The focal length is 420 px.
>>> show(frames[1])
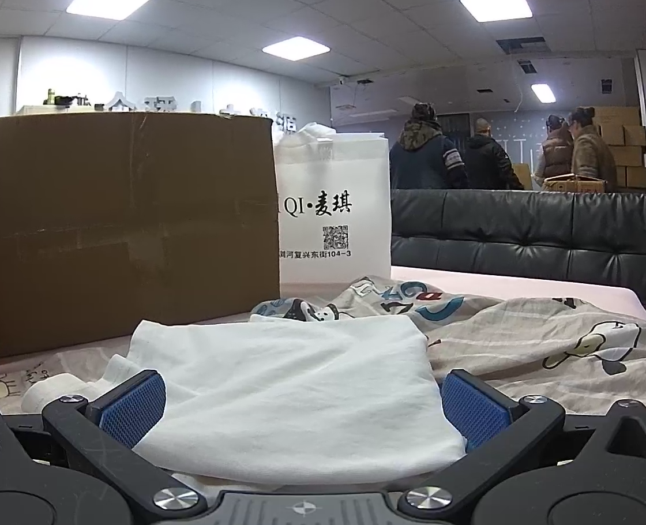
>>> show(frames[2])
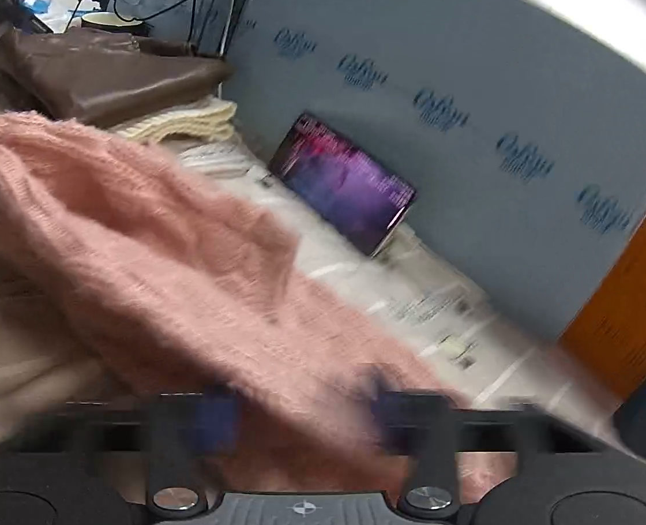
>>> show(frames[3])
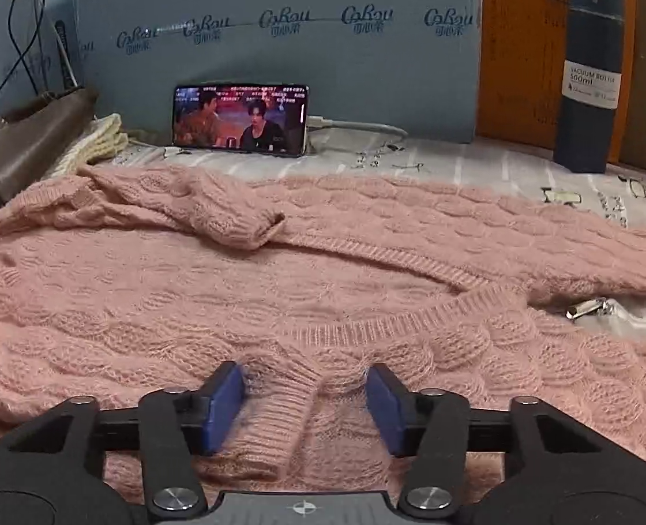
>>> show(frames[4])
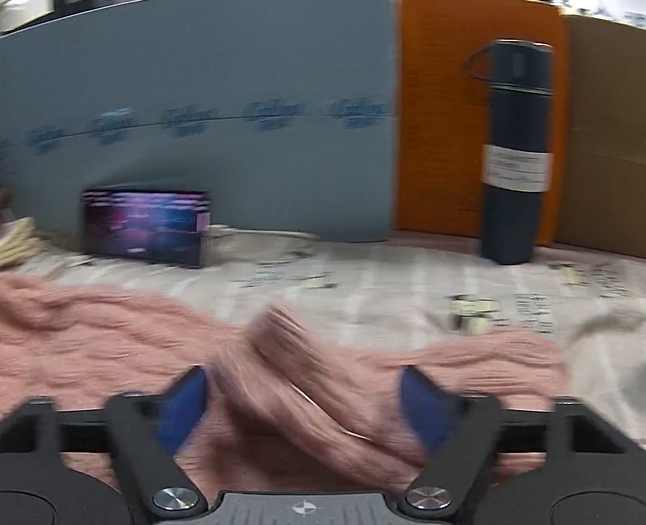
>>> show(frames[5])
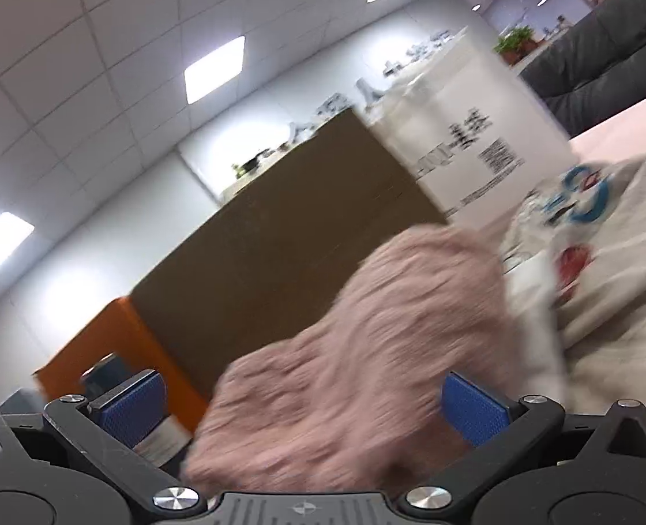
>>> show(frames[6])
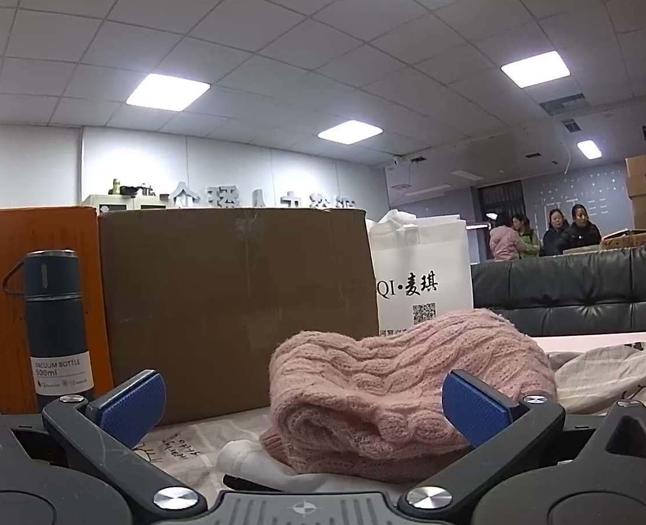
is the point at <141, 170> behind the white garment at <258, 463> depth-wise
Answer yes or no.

yes

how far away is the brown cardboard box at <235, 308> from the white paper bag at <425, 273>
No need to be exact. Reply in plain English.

Best guess: 0.4 metres.

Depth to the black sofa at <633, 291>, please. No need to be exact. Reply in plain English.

Around 1.3 metres.

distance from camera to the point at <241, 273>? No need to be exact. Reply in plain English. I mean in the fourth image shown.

Maybe 0.4 metres.

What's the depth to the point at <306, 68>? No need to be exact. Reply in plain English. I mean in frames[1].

It's about 5.2 metres away.

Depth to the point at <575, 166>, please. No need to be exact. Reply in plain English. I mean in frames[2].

It's roughly 0.3 metres from the lens.

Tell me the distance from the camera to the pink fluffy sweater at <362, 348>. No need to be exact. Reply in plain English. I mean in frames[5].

Close to 0.2 metres.

